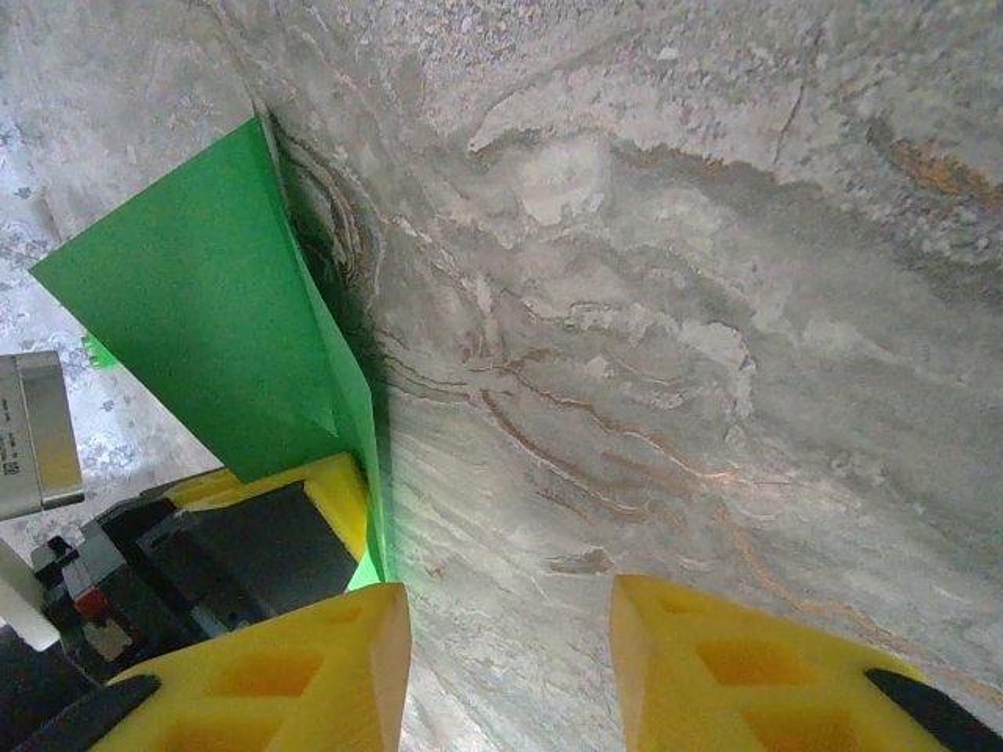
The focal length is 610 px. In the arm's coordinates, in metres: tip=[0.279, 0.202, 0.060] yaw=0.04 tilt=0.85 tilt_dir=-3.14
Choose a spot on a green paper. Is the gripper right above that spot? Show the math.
Green paper: pixel (190, 281)
Where the gripper would land: (684, 488)
Error right in the image ~ -0.156 m
Error up in the image ~ 0.022 m
Image right, in the arm's axes = (cos(yaw), sin(yaw)) = (cos(0.04), sin(0.04)) = (0.999, 0.040)
Image up, in the arm's axes = (-sin(yaw), cos(yaw)) = (-0.040, 0.999)
Move = error right * image right + error up * image up = -0.156 * (0.999, 0.040) + 0.022 * (-0.040, 0.999) = (-0.157, 0.016) m
Goal = tip + move = (0.279, 0.202) + (-0.157, 0.016) = (0.122, 0.218) m
Length of the move = sqrt((-0.157)**2 + 0.016**2) = 0.158 m
Lined up (within 0.02 m)? 0.158 >= 0.02, so no
